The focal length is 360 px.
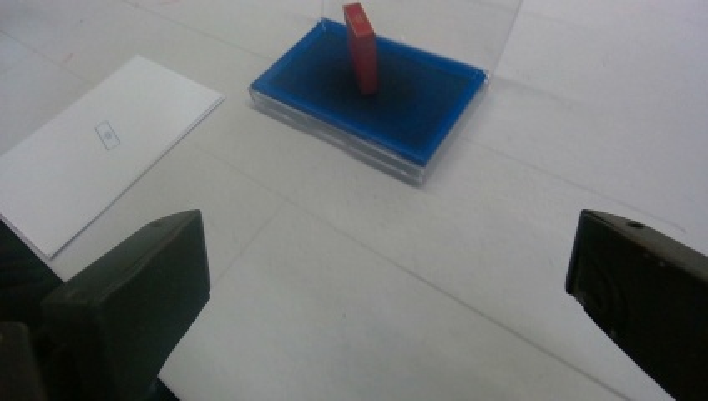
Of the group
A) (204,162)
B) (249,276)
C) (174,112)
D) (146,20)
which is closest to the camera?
(249,276)

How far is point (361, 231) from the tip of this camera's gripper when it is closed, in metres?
0.09

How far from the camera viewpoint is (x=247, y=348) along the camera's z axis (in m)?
0.17

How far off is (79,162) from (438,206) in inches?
9.48

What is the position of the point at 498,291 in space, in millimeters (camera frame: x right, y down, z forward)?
(70, 45, 176)

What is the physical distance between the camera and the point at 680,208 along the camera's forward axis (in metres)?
0.19

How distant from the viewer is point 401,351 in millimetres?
166

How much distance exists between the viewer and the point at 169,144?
24.6 centimetres

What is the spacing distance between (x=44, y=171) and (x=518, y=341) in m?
0.31

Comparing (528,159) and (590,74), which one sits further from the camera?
(590,74)

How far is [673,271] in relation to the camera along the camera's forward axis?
0.06 meters

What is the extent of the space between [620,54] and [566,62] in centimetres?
3.7

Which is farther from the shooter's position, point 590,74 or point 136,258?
point 590,74

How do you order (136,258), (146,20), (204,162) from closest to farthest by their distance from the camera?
1. (136,258)
2. (204,162)
3. (146,20)

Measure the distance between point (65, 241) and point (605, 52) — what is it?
0.37 meters

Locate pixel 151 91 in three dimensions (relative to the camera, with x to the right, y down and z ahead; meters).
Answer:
(-0.156, -0.084, 0.278)

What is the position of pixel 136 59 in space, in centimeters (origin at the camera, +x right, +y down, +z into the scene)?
(-18.2, -11.8, 30.2)

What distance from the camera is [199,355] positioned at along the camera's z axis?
0.570 feet

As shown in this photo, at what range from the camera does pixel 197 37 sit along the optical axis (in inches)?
12.19

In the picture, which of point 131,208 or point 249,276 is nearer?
point 249,276

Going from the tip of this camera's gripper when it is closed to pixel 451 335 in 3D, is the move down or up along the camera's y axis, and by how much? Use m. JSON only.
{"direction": "down", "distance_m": 0.056}

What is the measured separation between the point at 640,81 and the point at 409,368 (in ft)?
0.77

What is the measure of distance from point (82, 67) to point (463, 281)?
1.133ft

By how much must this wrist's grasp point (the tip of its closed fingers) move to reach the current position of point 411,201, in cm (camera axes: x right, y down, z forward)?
(2.4, -0.6, 9.3)

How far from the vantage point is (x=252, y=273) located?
193mm

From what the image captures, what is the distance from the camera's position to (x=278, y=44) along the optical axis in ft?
0.96

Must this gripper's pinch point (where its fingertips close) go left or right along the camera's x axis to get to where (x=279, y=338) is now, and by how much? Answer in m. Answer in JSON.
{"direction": "left", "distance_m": 0.044}
